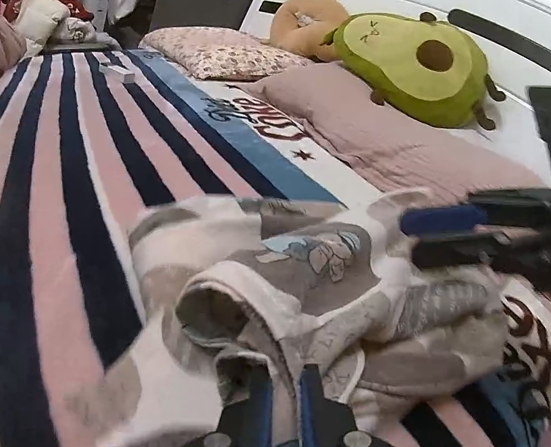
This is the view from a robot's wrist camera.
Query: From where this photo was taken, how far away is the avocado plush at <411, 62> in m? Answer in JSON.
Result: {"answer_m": 0.655}
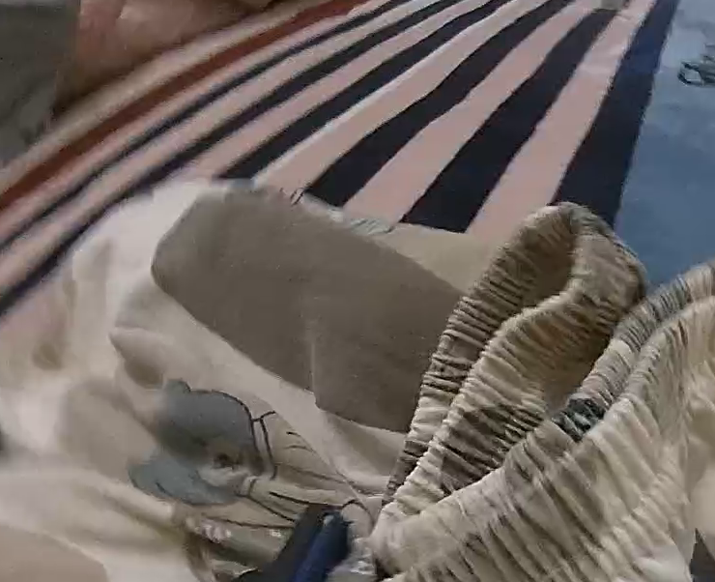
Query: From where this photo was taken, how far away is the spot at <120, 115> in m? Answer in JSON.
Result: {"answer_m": 0.523}
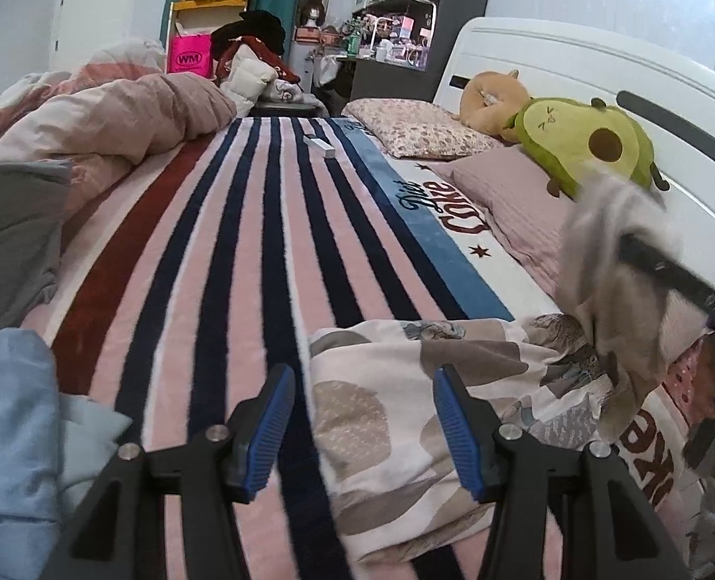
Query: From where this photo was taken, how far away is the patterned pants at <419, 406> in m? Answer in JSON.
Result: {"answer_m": 0.230}
